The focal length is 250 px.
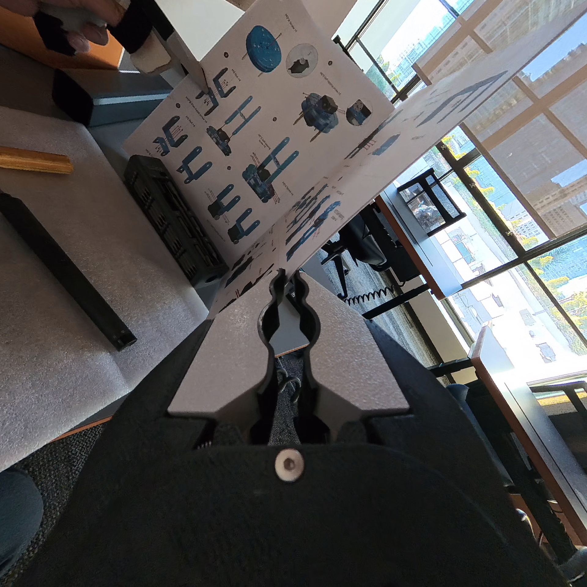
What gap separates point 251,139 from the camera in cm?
29.6

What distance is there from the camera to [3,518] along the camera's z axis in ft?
0.775

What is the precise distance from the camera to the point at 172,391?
6.9 cm

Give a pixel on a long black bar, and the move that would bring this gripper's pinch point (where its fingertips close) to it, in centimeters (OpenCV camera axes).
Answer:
(63, 270), offset (-19.0, -0.6, 5.2)

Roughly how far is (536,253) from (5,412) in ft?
11.396

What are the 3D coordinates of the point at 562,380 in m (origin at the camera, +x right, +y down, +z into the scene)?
(2.597, 0.837, 2.378)

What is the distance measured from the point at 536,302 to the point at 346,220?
11.103ft

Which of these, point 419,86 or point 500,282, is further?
point 419,86

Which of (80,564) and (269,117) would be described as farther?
(269,117)

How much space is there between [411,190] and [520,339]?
2.138 m

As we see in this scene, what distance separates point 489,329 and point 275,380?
1.780m

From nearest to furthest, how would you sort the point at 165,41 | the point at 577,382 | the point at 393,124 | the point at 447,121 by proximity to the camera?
the point at 447,121, the point at 393,124, the point at 165,41, the point at 577,382

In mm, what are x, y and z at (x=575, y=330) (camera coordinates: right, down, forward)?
(2673, 352, 2332)

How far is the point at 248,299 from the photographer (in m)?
0.107

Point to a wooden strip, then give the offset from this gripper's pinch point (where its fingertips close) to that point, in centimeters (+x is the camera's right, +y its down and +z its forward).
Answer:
(35, 163), offset (-24.1, -10.9, 7.8)

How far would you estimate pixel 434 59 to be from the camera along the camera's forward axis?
282.2cm

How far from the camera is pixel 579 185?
88.24 inches

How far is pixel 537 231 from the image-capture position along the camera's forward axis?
7.995ft

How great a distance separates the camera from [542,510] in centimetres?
88.2
